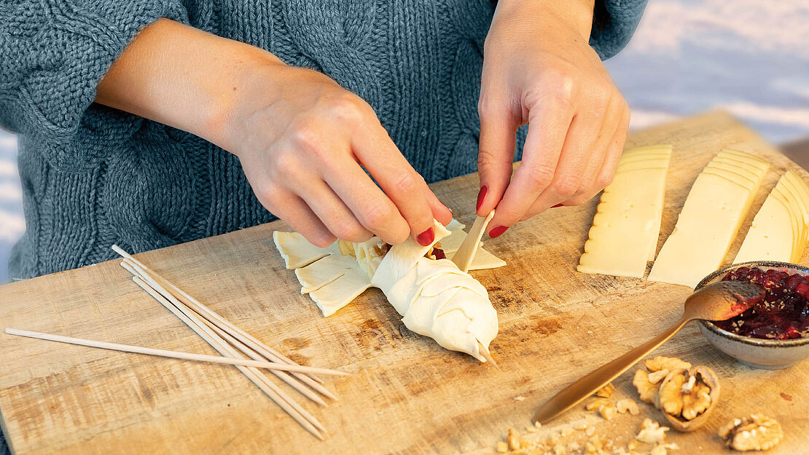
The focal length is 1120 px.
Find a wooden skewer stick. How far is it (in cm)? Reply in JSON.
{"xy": [242, 346], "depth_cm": 59.1}
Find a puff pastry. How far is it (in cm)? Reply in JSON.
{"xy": [402, 285], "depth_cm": 60.8}
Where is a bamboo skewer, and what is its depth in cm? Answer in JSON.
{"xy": [168, 354], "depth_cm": 58.6}
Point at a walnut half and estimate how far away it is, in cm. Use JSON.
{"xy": [689, 397], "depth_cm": 53.7}
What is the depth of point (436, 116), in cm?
75.1
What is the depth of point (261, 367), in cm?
58.0
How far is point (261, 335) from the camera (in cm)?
60.5
